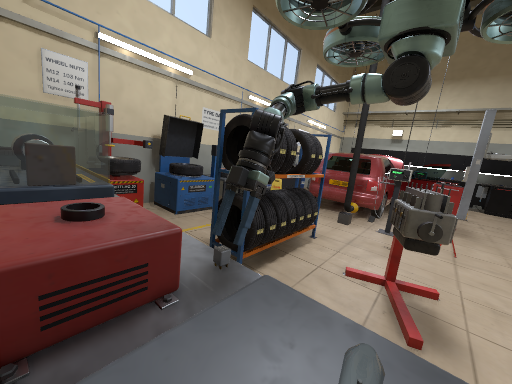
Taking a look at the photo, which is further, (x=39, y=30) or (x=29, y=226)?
(x=39, y=30)

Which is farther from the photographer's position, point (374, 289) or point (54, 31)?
point (54, 31)

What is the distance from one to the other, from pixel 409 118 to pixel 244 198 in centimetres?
1014.0

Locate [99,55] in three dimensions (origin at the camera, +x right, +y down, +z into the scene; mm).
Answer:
(-2201, -1920, 3094)

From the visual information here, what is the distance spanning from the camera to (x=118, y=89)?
3.421m

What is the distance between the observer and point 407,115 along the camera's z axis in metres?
9.143

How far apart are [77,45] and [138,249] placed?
4053mm

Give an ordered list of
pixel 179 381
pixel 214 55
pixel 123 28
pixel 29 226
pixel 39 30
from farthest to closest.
pixel 214 55 > pixel 123 28 > pixel 39 30 > pixel 29 226 > pixel 179 381

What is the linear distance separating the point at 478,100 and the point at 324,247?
9.385 metres

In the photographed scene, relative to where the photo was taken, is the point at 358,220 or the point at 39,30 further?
the point at 358,220

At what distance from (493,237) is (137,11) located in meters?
7.723

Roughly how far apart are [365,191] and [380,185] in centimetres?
30.4

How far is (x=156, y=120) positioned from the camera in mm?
3950

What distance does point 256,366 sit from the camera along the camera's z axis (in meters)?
0.132

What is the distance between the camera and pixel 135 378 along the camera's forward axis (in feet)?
0.387

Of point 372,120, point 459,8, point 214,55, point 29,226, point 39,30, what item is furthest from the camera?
point 372,120

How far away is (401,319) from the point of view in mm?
1618

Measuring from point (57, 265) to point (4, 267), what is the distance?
0.037 m

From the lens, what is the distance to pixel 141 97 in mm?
3690

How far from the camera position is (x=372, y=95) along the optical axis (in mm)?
565

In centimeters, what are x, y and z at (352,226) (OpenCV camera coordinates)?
(180.2, 64.4, 410.8)

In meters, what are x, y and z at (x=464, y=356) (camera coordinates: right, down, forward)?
(1.350, 1.065, 1.424)

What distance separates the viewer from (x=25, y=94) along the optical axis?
269.9cm
